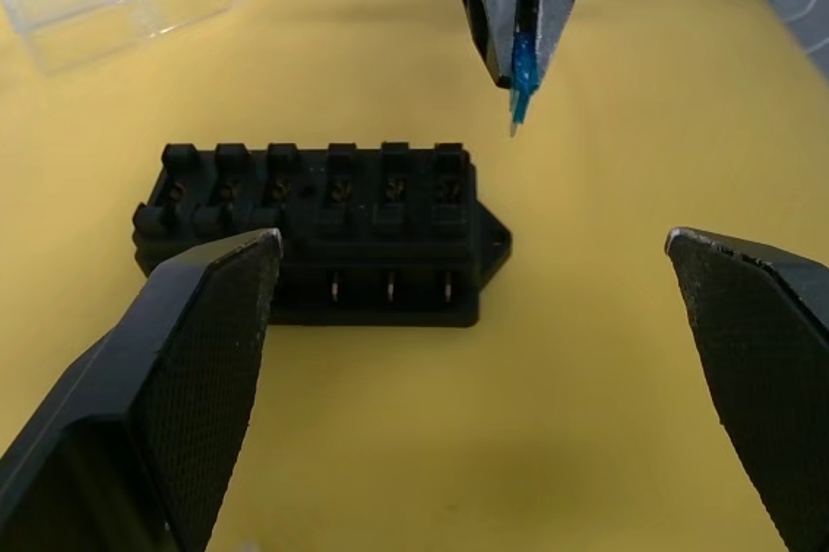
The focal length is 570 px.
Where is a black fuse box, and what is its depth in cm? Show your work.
Position in the image: (392, 241)
Opposite edges: (133, 235), (510, 235)
Size in pixels = 510 − 133 = 377 px
Real size ≈ 10.2 cm
Depth = focal length × real size / size in pixels = 570 × 10.2 / 377 = 15.4 cm
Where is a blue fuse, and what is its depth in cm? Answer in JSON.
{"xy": [525, 73], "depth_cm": 12.3}
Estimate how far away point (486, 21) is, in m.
0.127
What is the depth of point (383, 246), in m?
0.140
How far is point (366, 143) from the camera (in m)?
0.193
